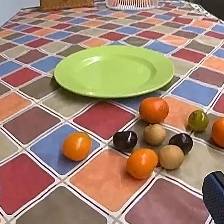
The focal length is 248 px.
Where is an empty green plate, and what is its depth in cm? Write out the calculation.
Pixel: (114, 69)
Edge pixels: (53, 72), (174, 72)
Apparent size = 174 - 53 = 121 px
True size ≈ 21.8 cm
Distance = focal length * true size / apparent size = 248 * 21.8 / 121 = 44.7 cm
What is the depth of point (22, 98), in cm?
41.1
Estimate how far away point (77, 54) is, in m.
0.512
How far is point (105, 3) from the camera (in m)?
1.141
